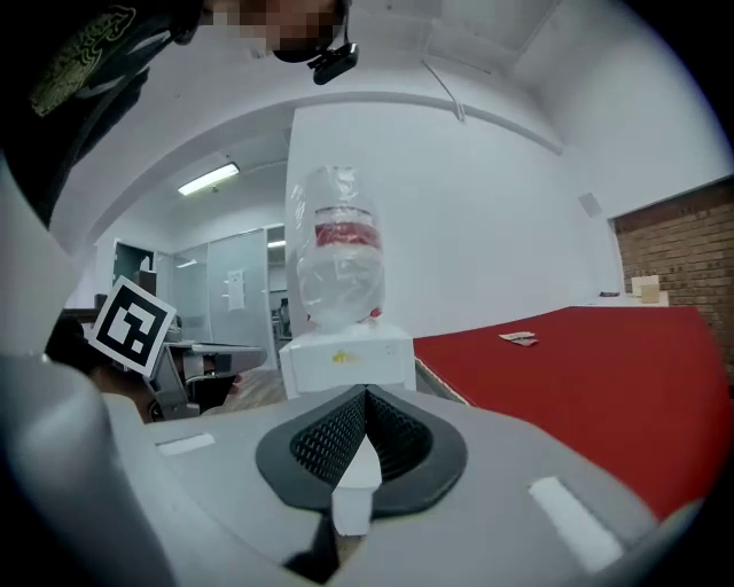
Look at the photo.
Query: Which one's nearer, the point at (264, 291) or the point at (346, 134)?
A. the point at (346, 134)
B. the point at (264, 291)
Result: A
Query: Could you check which is nearer to the camera, the point at (419, 416) or the point at (507, 281)?
A. the point at (507, 281)
B. the point at (419, 416)
Result: B
Query: I want to know how far the point at (332, 169) is from the camera.
A. 39.9 cm
B. 19.5 cm
C. 9.6 cm
Result: A
Query: Give the depth of the point at (512, 219) relative to the camera.
A. 17.5 cm
B. 8.7 cm
C. 72.0 cm
D. 35.5 cm
Result: C
Query: In the actual world, the point at (512, 219) is how far from the point at (419, 416)?
A. 54.5 cm
B. 13.8 cm
C. 108.3 cm
D. 27.4 cm
Result: C
Query: Please tell me the depth of the point at (364, 161) as seen from the camera.
A. 96.7 cm
B. 68.8 cm
Result: B
